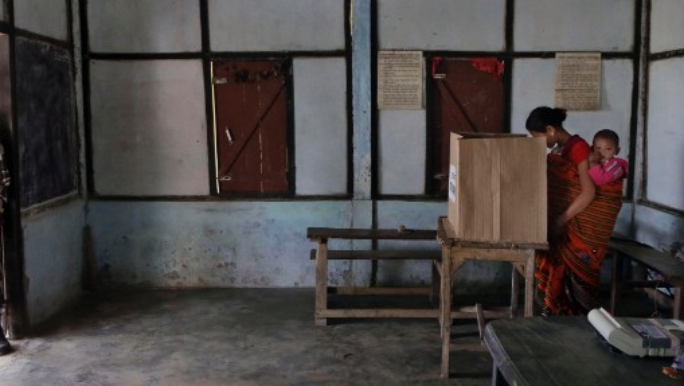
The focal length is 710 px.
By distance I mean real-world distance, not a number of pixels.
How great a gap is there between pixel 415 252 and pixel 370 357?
3.86ft

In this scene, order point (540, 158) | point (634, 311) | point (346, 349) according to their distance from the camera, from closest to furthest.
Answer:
point (540, 158), point (346, 349), point (634, 311)

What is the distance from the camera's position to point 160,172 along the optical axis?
20.4 feet

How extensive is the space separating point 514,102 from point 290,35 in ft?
6.52

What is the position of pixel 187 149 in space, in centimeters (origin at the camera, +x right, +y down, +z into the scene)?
(-136, -38, 620)

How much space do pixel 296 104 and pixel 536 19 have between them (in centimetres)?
215

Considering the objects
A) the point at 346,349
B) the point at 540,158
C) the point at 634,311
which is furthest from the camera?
the point at 634,311

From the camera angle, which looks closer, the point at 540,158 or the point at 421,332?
the point at 540,158

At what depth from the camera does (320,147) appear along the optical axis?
617cm

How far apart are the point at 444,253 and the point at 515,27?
270cm

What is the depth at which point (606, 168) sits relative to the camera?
4374mm

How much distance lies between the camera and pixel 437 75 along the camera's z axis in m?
6.07

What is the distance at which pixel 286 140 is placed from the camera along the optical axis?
20.2ft

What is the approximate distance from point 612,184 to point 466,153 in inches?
42.4

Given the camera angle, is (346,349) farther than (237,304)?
No

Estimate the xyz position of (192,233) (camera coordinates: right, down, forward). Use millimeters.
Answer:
(-1327, 359, 6257)

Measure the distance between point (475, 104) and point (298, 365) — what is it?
284cm

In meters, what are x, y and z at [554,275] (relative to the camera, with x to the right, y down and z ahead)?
(1.33, 0.51, 4.49)

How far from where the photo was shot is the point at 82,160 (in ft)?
20.1

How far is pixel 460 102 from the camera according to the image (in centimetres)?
609

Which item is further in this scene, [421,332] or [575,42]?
[575,42]

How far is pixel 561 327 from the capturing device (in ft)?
8.52

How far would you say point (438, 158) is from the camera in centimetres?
617
